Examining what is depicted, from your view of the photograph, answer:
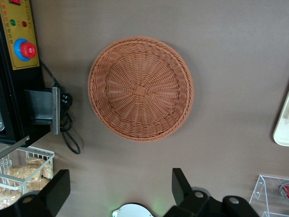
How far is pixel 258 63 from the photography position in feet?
1.493

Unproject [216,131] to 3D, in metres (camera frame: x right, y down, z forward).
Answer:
(0.218, 0.063, 0.539)

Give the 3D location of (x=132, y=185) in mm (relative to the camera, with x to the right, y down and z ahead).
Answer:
(-49, 288, 669)

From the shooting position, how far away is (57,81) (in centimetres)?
56.6

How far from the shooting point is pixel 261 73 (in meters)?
0.463

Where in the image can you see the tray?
(282, 126)

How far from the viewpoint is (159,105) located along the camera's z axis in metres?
0.524

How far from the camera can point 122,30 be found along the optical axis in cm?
48.0

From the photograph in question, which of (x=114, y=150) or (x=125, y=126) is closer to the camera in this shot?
(x=125, y=126)

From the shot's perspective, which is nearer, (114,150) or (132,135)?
(132,135)

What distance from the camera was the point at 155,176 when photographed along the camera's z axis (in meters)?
0.636

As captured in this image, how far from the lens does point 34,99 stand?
0.517 meters

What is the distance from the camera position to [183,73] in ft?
1.439

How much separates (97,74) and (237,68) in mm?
383

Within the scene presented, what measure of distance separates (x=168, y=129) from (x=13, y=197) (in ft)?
1.945

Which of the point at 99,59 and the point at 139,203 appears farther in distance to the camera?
the point at 139,203

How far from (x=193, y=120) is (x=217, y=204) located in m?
0.447

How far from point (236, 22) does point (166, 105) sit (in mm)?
274
